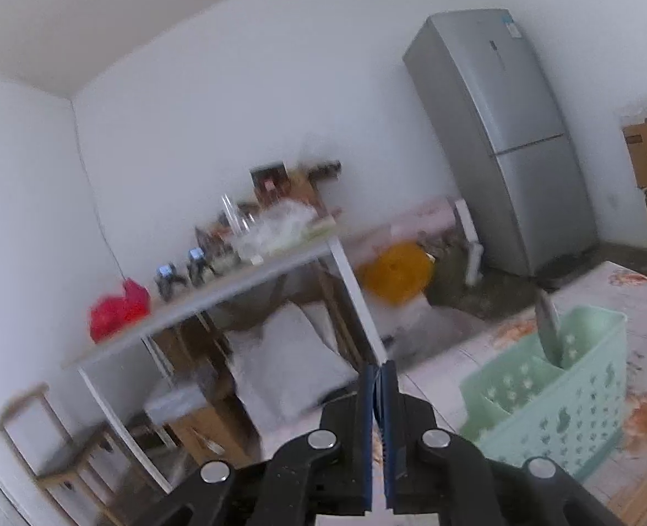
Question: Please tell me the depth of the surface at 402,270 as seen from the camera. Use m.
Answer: The surface at 402,270 sits about 1.752m away.

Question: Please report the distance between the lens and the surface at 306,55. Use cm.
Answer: It's roughly 212.6cm from the lens.

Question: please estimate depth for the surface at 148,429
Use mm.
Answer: Roughly 1530mm from the viewpoint.

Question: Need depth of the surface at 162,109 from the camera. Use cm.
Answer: Approximately 219.3cm.

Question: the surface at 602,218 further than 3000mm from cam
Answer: no

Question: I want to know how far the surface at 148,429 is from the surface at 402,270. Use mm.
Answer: Approximately 1660mm.

